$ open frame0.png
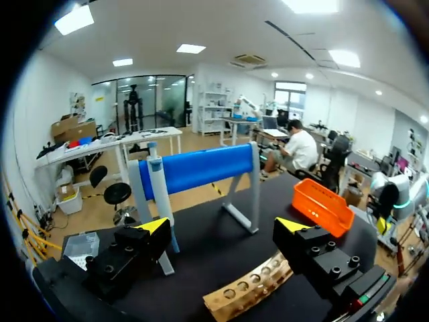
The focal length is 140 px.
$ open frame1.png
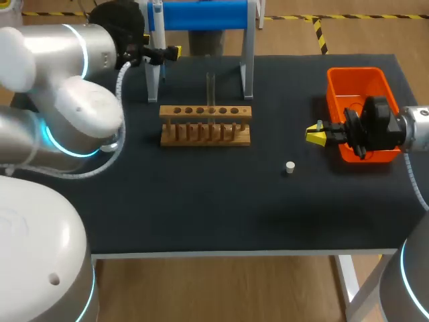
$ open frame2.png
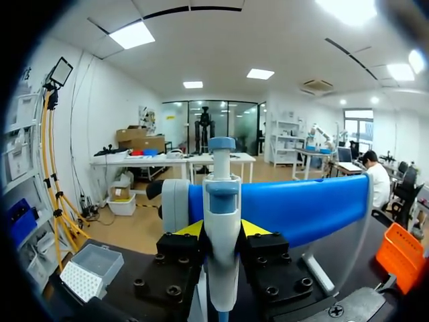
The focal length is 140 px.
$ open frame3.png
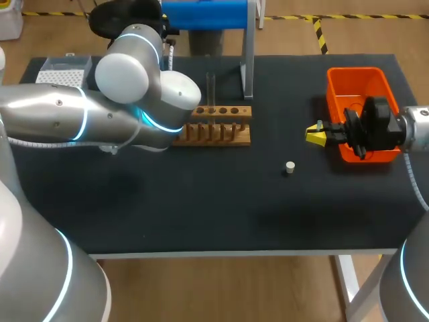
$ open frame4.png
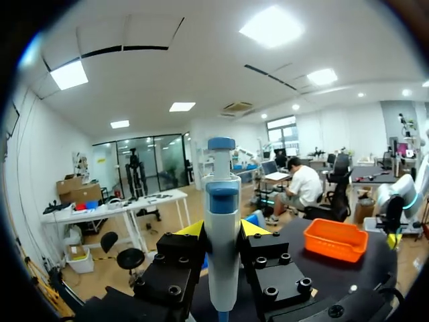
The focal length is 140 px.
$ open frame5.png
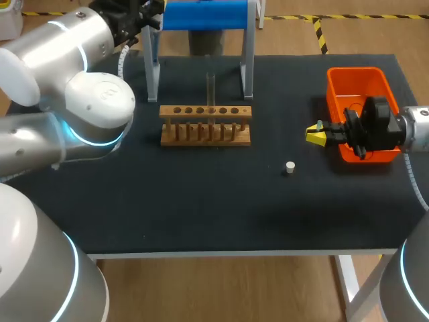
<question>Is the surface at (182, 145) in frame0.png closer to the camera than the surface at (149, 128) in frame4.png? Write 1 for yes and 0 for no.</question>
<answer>1</answer>
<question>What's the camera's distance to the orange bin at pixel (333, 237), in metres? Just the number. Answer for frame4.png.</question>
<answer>0.45</answer>
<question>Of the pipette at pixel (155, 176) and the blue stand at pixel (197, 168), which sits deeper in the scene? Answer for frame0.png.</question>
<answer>blue stand</answer>
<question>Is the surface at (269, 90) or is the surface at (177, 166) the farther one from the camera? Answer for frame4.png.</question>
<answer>surface at (177, 166)</answer>
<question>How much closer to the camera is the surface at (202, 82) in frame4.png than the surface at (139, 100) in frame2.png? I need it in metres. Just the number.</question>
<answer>0.85</answer>
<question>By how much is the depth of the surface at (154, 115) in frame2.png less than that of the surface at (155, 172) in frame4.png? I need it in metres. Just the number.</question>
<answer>0.91</answer>
